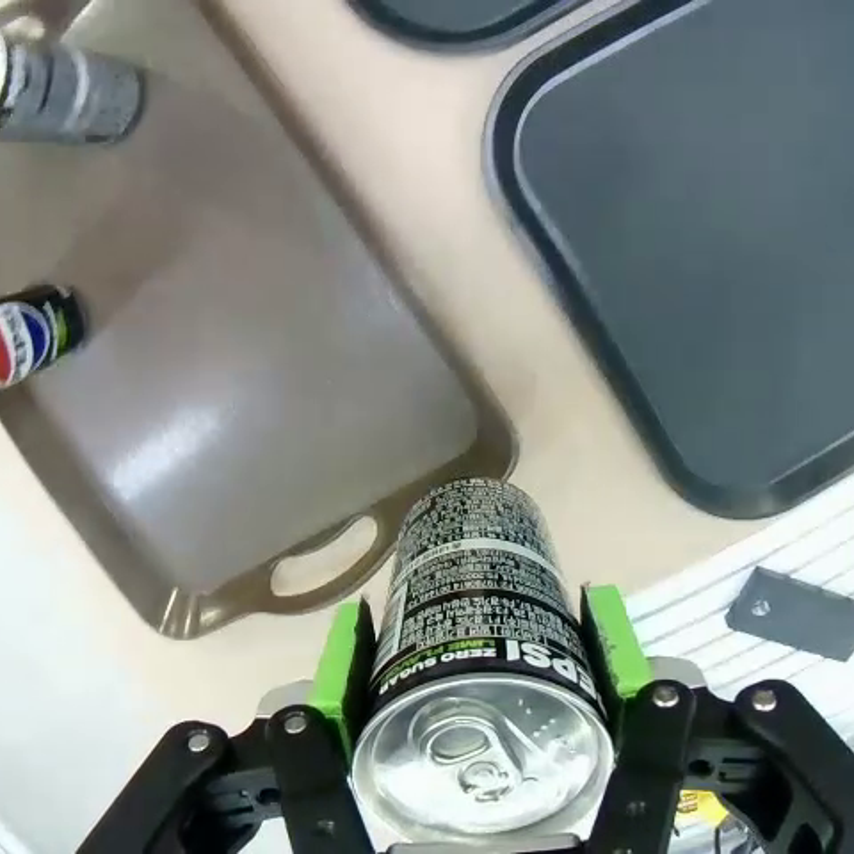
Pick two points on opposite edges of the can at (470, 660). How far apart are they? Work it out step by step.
Physical size ≈ 4.2 cm
Opposite edges: (374, 660), (588, 660)
Size in pixels = 588 - 374 = 214 px
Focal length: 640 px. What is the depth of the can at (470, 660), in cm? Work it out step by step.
Distance from the camera = focal length · physical size / size in pixels = 640 · 4.2 / 214 = 12.6 cm
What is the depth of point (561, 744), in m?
0.10
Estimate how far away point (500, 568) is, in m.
0.13
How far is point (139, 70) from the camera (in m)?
0.28
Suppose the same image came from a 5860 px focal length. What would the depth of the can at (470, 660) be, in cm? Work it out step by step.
Distance from the camera = focal length · physical size / size in pixels = 5860 · 4.2 / 214 = 115.0 cm
